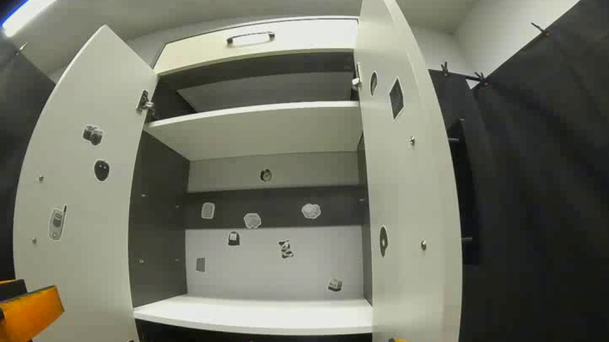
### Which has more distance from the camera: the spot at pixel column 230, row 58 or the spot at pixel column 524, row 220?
spot at pixel column 524, row 220

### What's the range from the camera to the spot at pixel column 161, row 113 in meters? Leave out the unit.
0.588

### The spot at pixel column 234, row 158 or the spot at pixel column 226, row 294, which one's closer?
spot at pixel column 226, row 294

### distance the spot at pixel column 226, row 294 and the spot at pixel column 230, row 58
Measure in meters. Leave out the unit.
0.690

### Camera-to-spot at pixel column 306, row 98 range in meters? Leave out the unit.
0.764

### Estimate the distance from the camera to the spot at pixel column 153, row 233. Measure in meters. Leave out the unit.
0.551

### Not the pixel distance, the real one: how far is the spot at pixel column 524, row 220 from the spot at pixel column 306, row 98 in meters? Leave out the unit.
0.844

